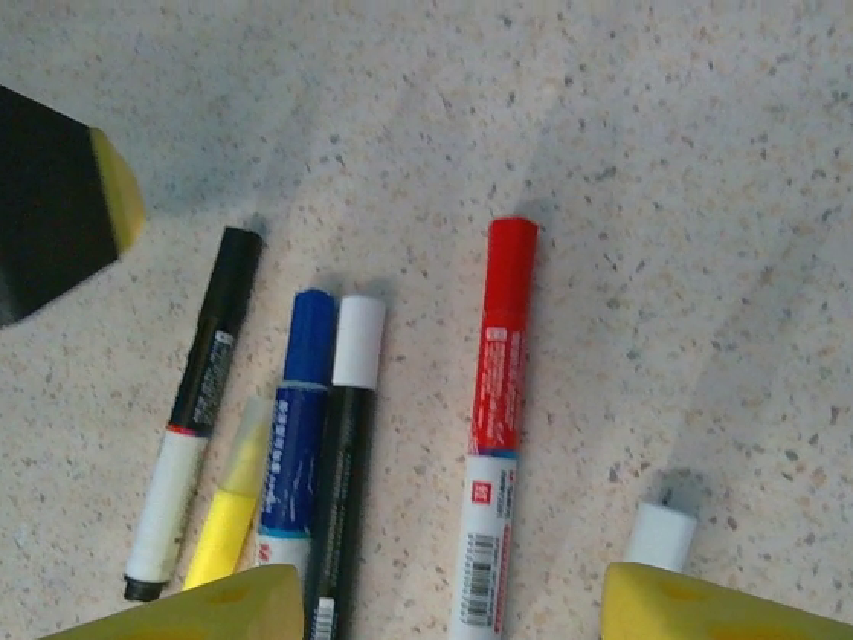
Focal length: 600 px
Question: Could a small leftward step, from the camera's view, help line the gripper up with the yellow pen at (231, 515)? Answer in JSON.
Answer: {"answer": "yes"}

Question: From the camera's view, which side of the gripper is the blue pen at (295, 431) not on, left or right? Answer in JSON.
Answer: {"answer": "right"}

Question: Turning the image 90 degrees counterclockwise, in which half would the yellow pen at (231, 515) land, top or bottom? Answer in JSON.
Answer: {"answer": "bottom"}

Question: Taking x to grow rightward, would the offset dx = x_centre - x_object for the blue pen at (295, 431) be positive or negative? Answer in JSON.
Answer: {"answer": "positive"}

